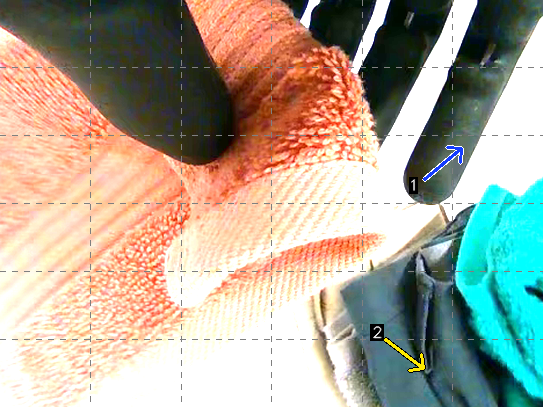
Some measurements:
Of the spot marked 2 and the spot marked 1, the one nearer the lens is the spot marked 1.
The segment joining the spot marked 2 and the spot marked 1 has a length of 7 in.
